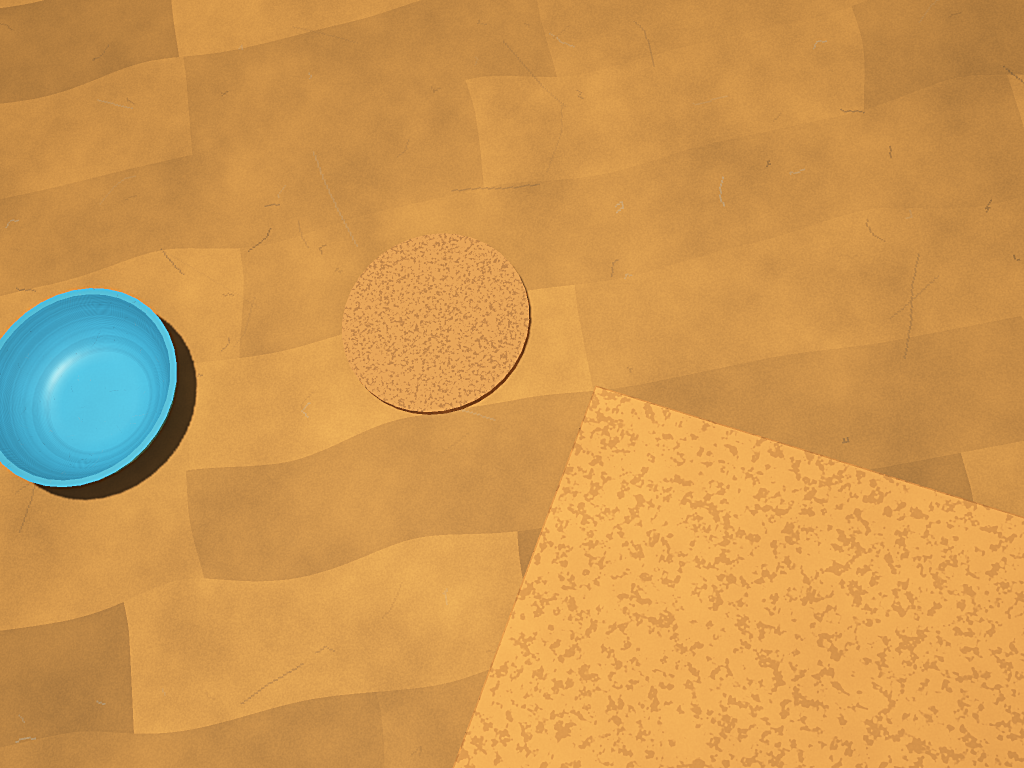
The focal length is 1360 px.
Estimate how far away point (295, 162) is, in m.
0.65
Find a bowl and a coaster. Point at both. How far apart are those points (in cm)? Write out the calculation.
Bowl: pixel (83, 387), depth ~ 62.4 cm
Coaster: pixel (436, 324), depth ~ 60.5 cm
Difference across the image ~ 16.5 cm
Depth difference = 62.4 - 60.5 = 1.9 cm
Straight-line distance = sqrt(difference across the image**2 + depth difference**2) = sqrt(16.5**2 + 1.9**2) = 16.6 cm
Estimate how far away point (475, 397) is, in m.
0.59
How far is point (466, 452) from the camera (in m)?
0.59
